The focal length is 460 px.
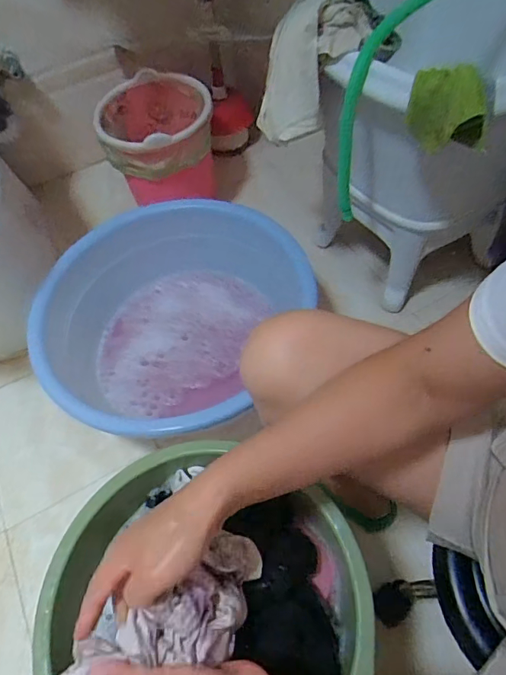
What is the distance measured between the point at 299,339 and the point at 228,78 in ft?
3.537

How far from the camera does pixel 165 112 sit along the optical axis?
3.677 ft

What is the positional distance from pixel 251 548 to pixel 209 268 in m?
0.672

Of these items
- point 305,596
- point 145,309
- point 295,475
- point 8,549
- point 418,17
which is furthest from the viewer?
point 145,309

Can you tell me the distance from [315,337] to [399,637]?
533 mm

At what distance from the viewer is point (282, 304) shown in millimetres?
1008

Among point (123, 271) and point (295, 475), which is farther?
point (123, 271)

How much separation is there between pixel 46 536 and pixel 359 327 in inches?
26.38

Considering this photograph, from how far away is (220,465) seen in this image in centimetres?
37.0

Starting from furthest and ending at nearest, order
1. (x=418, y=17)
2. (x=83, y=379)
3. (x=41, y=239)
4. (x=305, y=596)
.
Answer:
(x=41, y=239) → (x=83, y=379) → (x=418, y=17) → (x=305, y=596)

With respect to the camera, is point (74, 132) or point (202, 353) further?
point (74, 132)

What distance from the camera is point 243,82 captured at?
132.4 centimetres

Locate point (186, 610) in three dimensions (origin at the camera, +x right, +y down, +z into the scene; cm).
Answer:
(-5.1, 21.1, 35.6)

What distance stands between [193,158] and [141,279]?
12.22 inches

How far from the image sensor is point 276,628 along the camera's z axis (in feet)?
1.418

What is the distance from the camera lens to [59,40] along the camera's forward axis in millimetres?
1119

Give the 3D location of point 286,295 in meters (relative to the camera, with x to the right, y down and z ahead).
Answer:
(0.073, -0.093, 1.011)

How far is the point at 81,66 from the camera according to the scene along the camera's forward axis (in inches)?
44.78

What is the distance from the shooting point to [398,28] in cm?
63.7

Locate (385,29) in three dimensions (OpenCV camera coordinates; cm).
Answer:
(18.1, -42.0, 62.8)

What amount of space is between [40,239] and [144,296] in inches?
12.93

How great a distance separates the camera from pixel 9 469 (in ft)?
2.899

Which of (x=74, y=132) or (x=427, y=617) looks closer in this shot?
(x=427, y=617)
